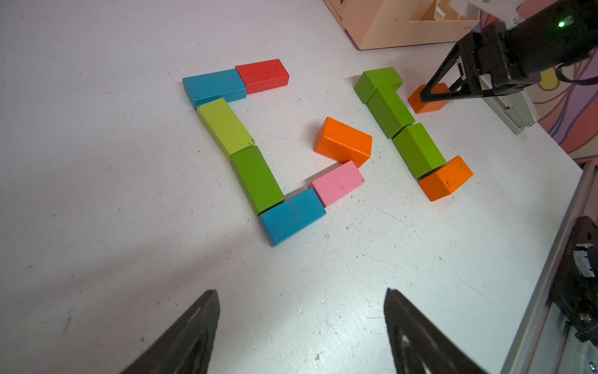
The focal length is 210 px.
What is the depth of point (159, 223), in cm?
17.5
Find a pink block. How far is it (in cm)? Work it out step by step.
Position in the image: (343, 179)
Opposite edges: (329, 172), (344, 195)
Span in pixels = sqrt((344 - 329)^2 + (195 - 172)^2) = 27 px
True span ≈ 2.8 cm
Depth = focal length * true span / span in pixels = 210 * 2.8 / 27 = 21.8 cm
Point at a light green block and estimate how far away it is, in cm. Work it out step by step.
Position in the image: (229, 133)
Opposite edges: (208, 102), (241, 150)
Span in pixels = sqrt((241 - 208)^2 + (150 - 102)^2) = 58 px
True span ≈ 6.0 cm
Depth = focal length * true span / span in pixels = 210 * 6.0 / 58 = 21.7 cm
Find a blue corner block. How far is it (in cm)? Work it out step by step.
Position in the image: (293, 214)
Opposite edges: (265, 231), (319, 200)
Span in pixels = sqrt((319 - 265)^2 + (231 - 200)^2) = 62 px
True span ≈ 6.0 cm
Depth = focal length * true span / span in pixels = 210 * 6.0 / 62 = 20.3 cm
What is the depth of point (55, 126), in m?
0.180
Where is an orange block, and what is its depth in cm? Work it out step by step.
Position in the image: (341, 143)
Opposite edges: (318, 133), (370, 155)
Span in pixels = sqrt((370 - 318)^2 + (155 - 133)^2) = 56 px
True span ≈ 6.3 cm
Depth = focal length * true span / span in pixels = 210 * 6.3 / 56 = 23.6 cm
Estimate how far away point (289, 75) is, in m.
0.264
